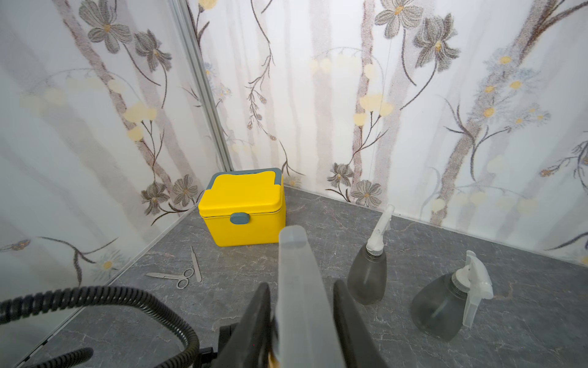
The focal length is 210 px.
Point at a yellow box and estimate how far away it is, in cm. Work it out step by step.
Location: (242, 207)
Edges: (199, 211), (285, 204)
Span in pixels = sqrt((285 - 199)**2 + (211 - 204)**2) = 86 px
Actual span ~ 21.8 cm
Distance = focal length * actual span / span in pixels = 210 * 21.8 / 86 = 53.2 cm
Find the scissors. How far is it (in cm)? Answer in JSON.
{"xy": [182, 277], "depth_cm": 54.9}
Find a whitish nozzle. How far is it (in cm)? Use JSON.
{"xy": [374, 247], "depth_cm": 38.6}
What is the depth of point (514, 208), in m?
0.521
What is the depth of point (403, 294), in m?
0.479
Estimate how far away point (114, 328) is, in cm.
47.0
